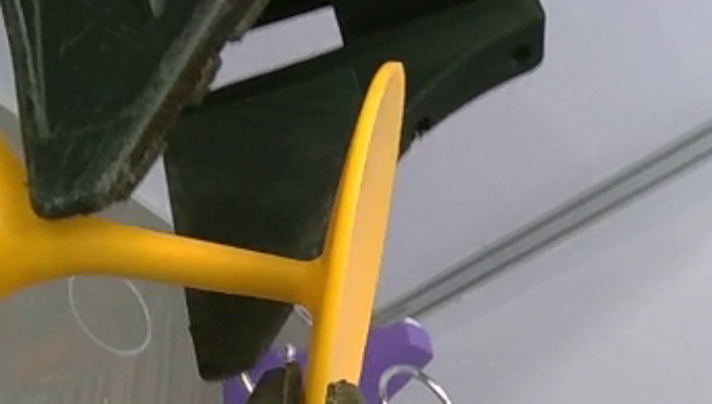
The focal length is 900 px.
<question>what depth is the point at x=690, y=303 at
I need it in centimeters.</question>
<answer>90.9 cm</answer>
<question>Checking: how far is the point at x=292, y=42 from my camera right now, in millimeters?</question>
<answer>872 mm</answer>
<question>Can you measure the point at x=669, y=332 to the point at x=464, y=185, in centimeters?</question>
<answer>27.3 cm</answer>
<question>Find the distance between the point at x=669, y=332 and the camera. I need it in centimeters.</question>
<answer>90.6 cm</answer>
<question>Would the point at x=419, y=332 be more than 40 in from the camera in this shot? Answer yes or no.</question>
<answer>no</answer>
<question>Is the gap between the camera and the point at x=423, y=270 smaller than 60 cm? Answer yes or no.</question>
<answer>no</answer>
